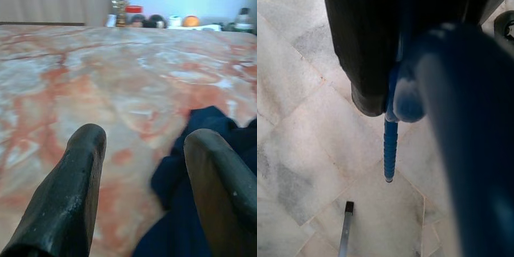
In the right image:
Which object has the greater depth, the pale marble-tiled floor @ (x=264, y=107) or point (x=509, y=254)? The pale marble-tiled floor @ (x=264, y=107)
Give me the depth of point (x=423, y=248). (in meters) 0.657m
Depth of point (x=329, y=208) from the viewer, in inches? 25.3in
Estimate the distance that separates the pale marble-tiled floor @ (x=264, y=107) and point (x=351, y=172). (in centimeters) 30.8cm
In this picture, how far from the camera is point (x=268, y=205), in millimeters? 639mm
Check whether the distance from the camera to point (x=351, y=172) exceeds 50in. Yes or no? No
